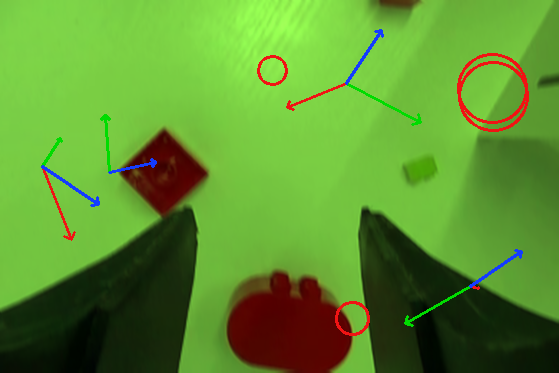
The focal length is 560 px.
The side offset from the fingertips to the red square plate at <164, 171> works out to 6.1 centimetres to the left.
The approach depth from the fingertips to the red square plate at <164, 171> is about 9.3 centimetres.
